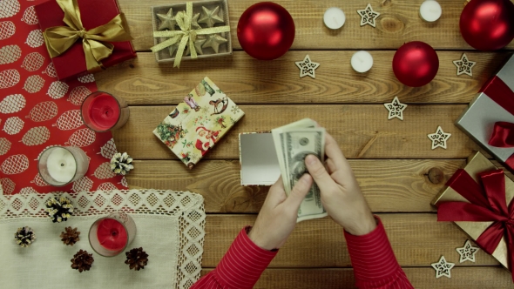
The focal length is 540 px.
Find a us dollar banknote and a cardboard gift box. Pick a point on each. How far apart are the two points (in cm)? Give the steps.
Us dollar banknote: at (294, 161), depth: about 81.6 cm
Cardboard gift box: at (198, 123), depth: about 95.0 cm
Difference across the image: about 17.2 cm
Depth difference = 95.0 - 81.6 = 13.4 cm
Total distance = sqrt(difference across the image^2 + depth difference^2) = sqrt(17.2^2 + 13.4^2) = 21.8 cm
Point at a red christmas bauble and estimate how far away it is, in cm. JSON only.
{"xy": [415, 63], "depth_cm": 89.1}
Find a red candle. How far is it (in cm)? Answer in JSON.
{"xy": [104, 111], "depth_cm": 95.0}
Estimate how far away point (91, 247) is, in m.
0.962
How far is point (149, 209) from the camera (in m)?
0.961
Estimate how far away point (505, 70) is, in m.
0.934
